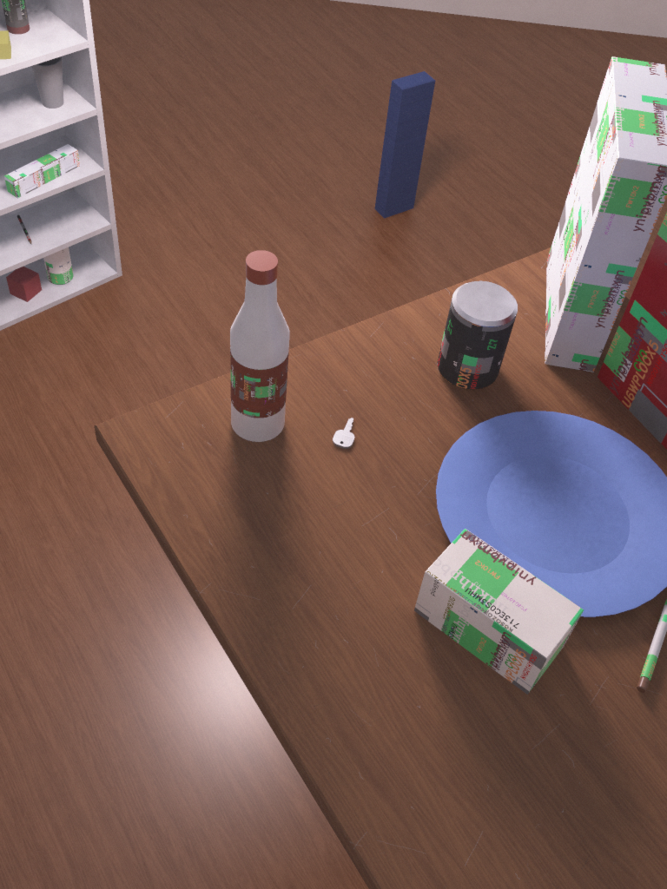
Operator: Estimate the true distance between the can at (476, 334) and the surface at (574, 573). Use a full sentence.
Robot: The distance separating the can at (476, 334) and the surface at (574, 573) is roughly 28.0 cm.
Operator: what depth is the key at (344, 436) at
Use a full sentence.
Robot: The key at (344, 436) is at a depth of 106.7 cm.
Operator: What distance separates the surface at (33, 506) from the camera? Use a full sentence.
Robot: Seen from the camera, the surface at (33, 506) lies at a depth of 207.9 cm.
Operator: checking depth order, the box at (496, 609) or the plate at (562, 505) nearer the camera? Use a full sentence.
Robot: Weighing the box at (496, 609) against the plate at (562, 505) for camera distance, the nearer is the box.
